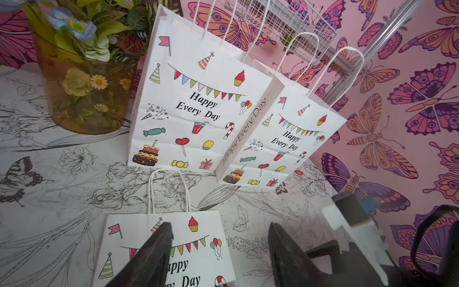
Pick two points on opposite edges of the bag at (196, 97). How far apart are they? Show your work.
Real span ≈ 20.7 cm
Edge pixels: (139, 84), (251, 111)
Span in pixels = √((251 - 139)² + (111 - 84)²) = 115 px
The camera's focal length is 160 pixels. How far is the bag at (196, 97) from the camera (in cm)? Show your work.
Depth = focal length · real span / span in pixels = 160 · 20.7 / 115 = 28.8 cm
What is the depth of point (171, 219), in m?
0.30
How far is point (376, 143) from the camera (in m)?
0.64
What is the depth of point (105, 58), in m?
0.30
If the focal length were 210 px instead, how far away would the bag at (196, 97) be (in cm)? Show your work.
Depth = focal length · real span / span in pixels = 210 · 20.7 / 115 = 37.8 cm
